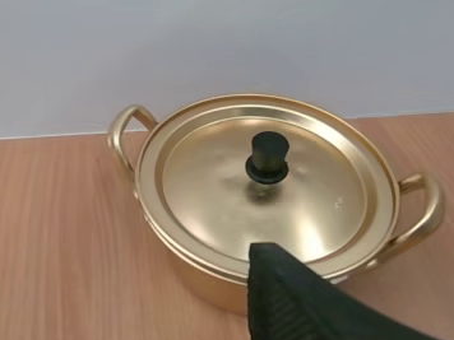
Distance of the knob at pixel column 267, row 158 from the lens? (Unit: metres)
~0.308 metres
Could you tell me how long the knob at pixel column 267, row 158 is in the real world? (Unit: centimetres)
~3.4 centimetres
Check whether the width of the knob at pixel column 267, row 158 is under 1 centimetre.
no
